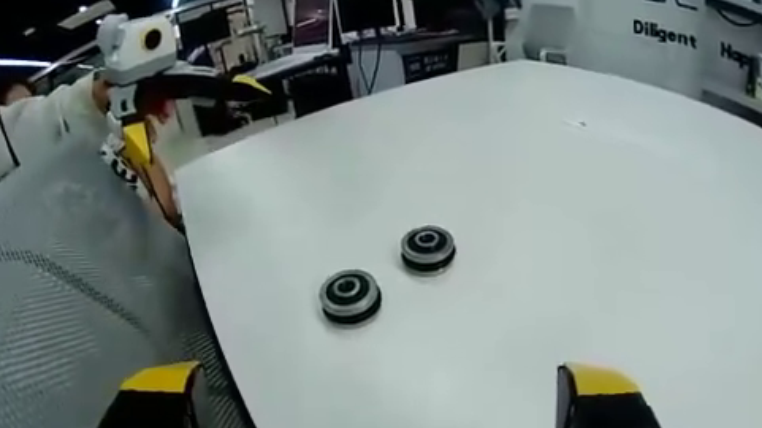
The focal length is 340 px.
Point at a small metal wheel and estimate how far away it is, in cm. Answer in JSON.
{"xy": [349, 294], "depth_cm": 22.5}
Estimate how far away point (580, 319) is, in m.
0.190
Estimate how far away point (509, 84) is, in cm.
73.5
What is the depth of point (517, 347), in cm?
18.5
